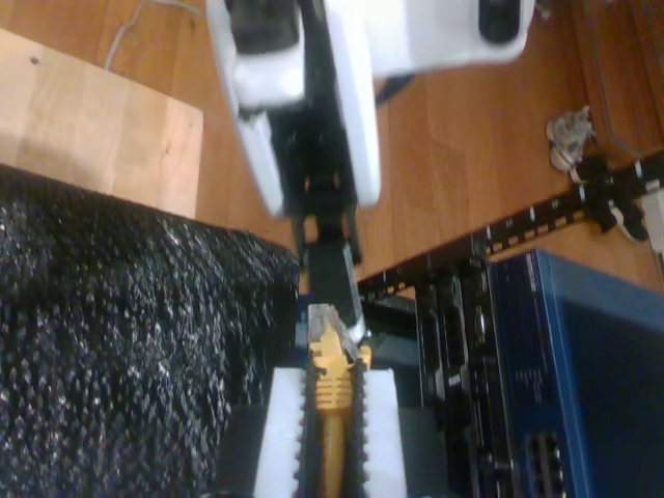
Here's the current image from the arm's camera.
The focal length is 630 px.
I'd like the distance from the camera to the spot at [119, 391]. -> 47.7 centimeters
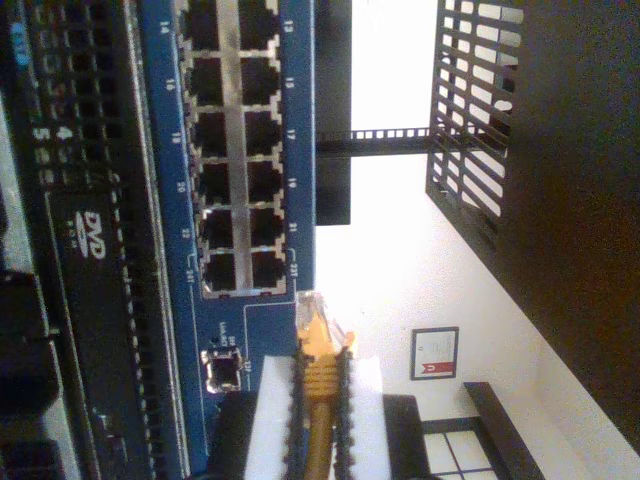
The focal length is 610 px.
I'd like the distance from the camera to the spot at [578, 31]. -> 31.4 centimeters
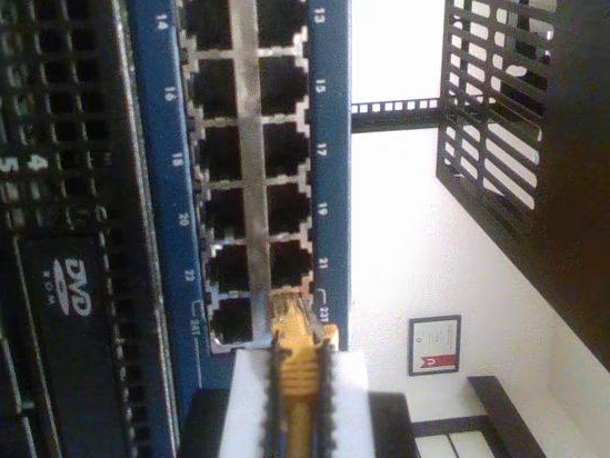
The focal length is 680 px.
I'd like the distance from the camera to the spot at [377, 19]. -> 210.1 centimeters
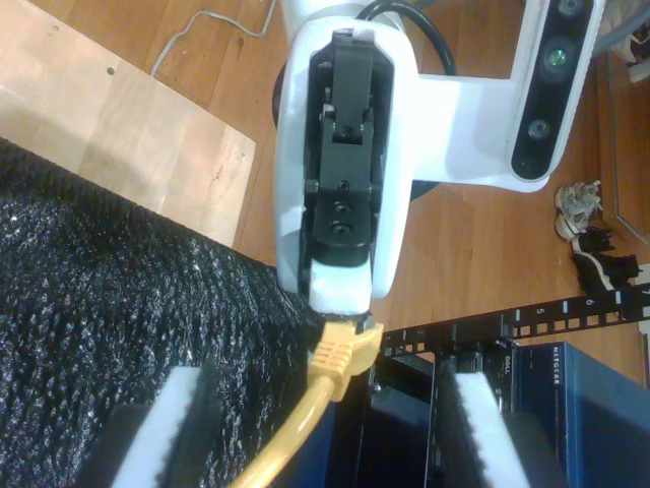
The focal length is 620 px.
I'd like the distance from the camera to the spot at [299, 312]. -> 60.6 centimeters
